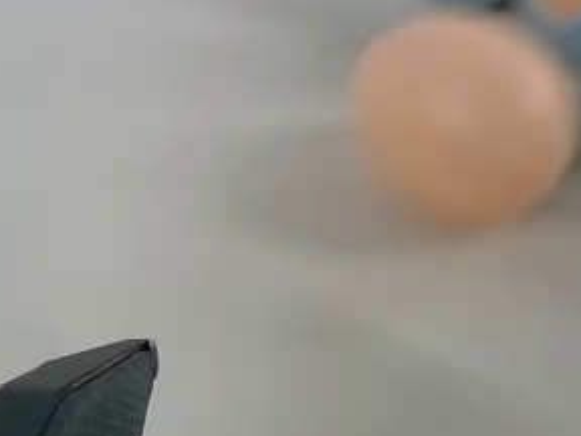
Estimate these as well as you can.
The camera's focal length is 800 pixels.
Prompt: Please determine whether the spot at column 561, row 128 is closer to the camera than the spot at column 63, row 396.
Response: no

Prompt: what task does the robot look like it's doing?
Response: Unclear, maybe reaching for the rounded object

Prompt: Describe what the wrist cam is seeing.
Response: A blurry, rounded peach-colored object sits on a pale grey surface at the upper right, with some blue behind it and a dark gripper tip at the lower left.

